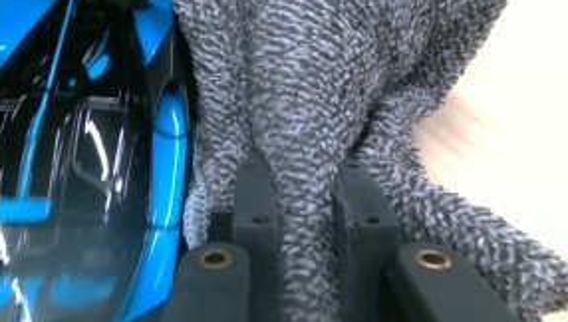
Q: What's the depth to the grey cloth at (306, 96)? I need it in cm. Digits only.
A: 8.6
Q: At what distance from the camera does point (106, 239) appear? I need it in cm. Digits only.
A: 9.0
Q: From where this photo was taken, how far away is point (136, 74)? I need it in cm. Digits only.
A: 10.6
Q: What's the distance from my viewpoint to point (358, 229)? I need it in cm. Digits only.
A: 7.1
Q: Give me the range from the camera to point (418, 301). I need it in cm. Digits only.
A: 6.0
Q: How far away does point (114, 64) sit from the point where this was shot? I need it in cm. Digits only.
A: 10.7
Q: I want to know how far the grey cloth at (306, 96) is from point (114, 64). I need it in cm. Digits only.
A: 5.3
